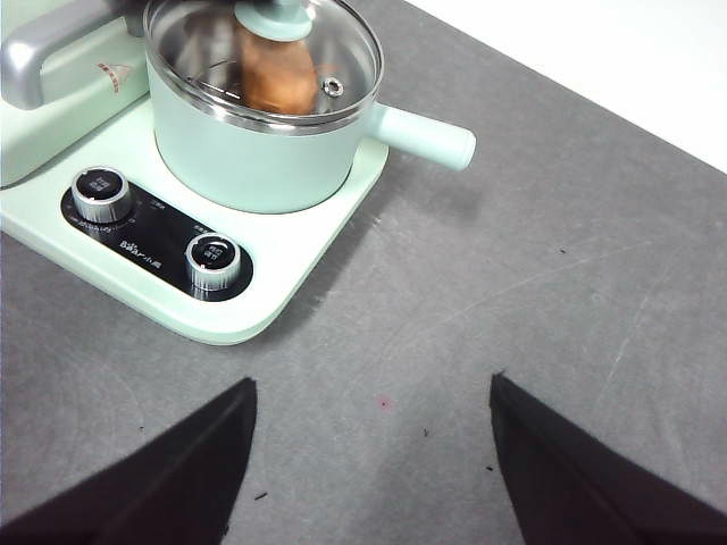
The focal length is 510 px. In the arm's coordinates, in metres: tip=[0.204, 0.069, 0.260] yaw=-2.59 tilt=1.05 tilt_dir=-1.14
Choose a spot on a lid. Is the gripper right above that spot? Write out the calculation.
Lid: at (328, 51)
Spot straight below the gripper: below the image
Error right in the image ≈ -0.015 m
Error up in the image ≈ 0.306 m
Image right, in the arm's axes = (cos(yaw), sin(yaw)) = (cos(-2.59), sin(-2.59)) = (-0.852, -0.524)
Image up, in the arm's axes = (-sin(yaw), cos(yaw)) = (0.524, -0.852)
Move = error right × image right + error up × image up = -0.015 × (-0.852, -0.524) + 0.306 × (0.524, -0.852) = (0.173, -0.253) m
Goal = tip + move = (0.204, 0.069) + (0.173, -0.253) = (0.377, -0.184) m
Length of the move = √(0.173² + (-0.253)²) = 0.306 m
Lined up (within 0.02 m)? 0.306 ≥ 0.02, so no
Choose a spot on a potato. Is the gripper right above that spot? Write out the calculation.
Potato: at (276, 72)
Spot straight below the gripper: below the image
Error right in the image ≈ -0.048 m
Error up in the image ≈ 0.265 m
Image right, in the arm's axes = (cos(yaw), sin(yaw)) = (cos(-2.59), sin(-2.59)) = (-0.852, -0.524)
Image up, in the arm's axes = (-sin(yaw), cos(yaw)) = (0.524, -0.852)
Move = error right × image right + error up × image up = -0.048 × (-0.852, -0.524) + 0.265 × (0.524, -0.852) = (0.180, -0.201) m
Goal = tip + move = (0.204, 0.069) + (0.180, -0.201) = (0.384, -0.132) m
Length of the move = √(0.180² + (-0.201)²) = 0.270 m
Lined up (within 0.02 m)? 0.270 ≥ 0.02, so no
